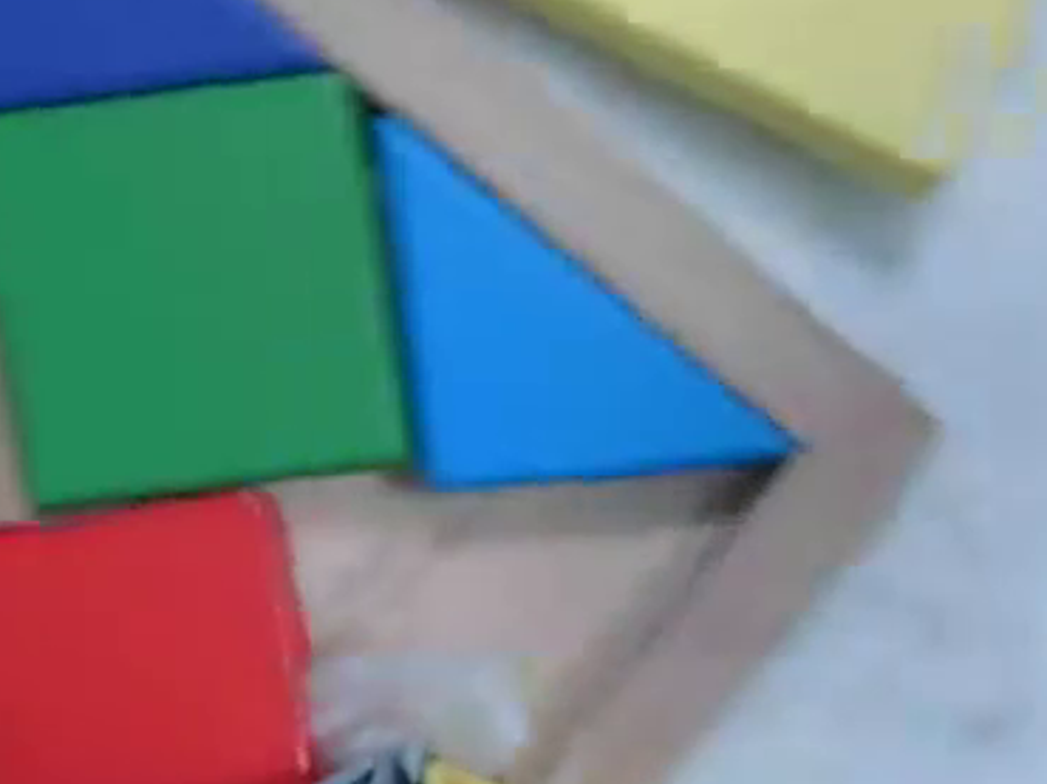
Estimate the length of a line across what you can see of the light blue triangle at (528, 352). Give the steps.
Actual span ≈ 2.4 cm
Edges: (425, 479), (591, 275)
Span in pixels = √((591 − 425)² + (479 − 275)²) = 263 px
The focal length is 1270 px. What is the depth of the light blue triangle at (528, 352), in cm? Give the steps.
Depth = focal length × actual span ÷ span in pixels = 1270 × 2.4 ÷ 263 = 11.6 cm
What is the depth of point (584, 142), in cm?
11.6
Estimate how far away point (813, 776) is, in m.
0.13
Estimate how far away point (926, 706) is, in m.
0.13
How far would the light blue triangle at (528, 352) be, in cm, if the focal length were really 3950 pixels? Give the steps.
Depth = focal length × actual span ÷ span in pixels = 3950 × 2.4 ÷ 263 = 36.0 cm
